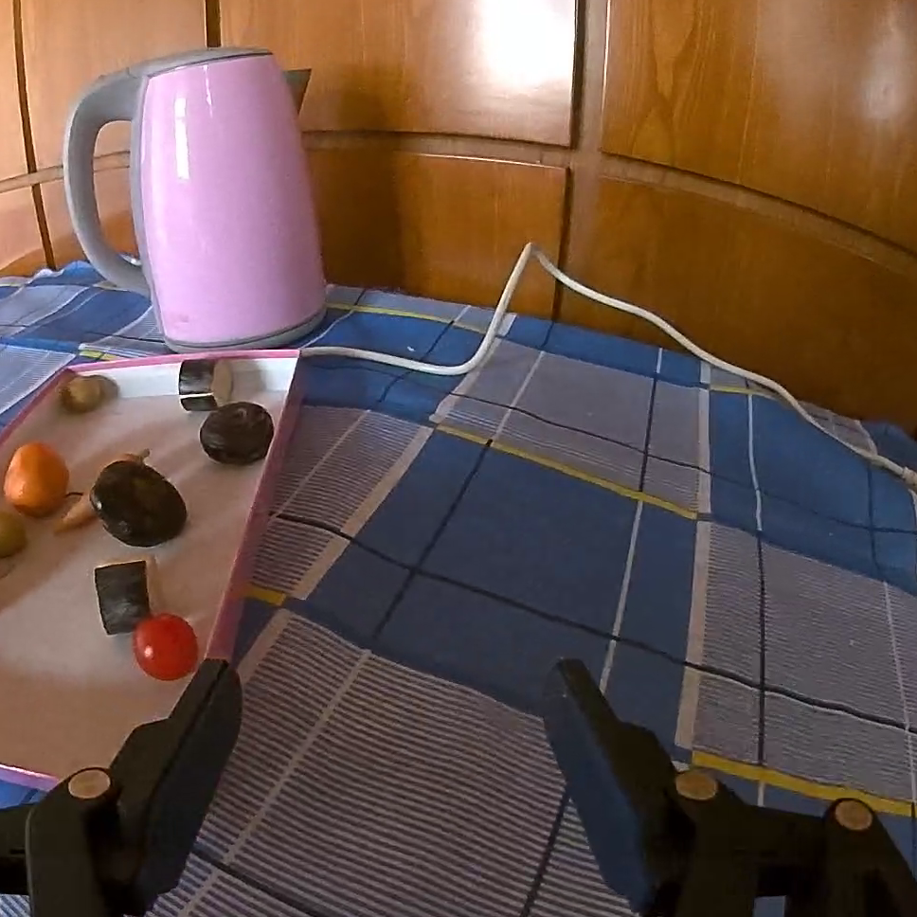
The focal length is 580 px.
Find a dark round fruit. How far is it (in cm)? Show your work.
Position in the image: (238, 434)
Edges: (200, 433), (273, 433)
Span in the image = 273 − 200 = 73 px
Actual span ≈ 4.2 cm
Distance = focal length × actual span / span in the image = 580 × 4.2 / 73 = 33.4 cm
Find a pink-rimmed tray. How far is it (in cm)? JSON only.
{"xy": [32, 694], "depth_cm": 20.2}
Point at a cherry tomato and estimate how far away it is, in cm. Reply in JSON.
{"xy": [164, 643], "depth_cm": 20.2}
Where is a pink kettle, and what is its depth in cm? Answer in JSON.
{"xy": [222, 203], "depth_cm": 36.2}
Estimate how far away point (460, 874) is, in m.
0.159
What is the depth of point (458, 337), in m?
0.451
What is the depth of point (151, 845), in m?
0.064
